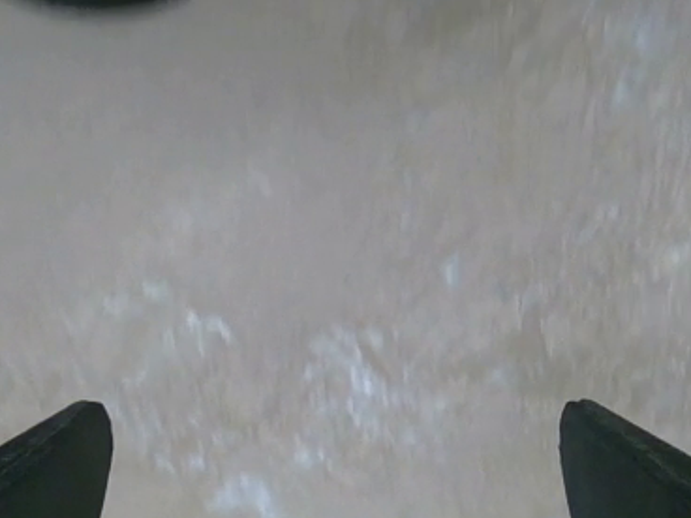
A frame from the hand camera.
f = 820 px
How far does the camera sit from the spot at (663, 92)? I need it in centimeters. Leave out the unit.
24.1
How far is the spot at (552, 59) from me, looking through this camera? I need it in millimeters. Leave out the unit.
243
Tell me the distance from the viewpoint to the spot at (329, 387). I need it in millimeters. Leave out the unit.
301
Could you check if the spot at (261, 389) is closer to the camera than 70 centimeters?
Yes.
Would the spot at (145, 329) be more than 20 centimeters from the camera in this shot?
Yes.
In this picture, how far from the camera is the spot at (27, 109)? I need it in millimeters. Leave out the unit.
280
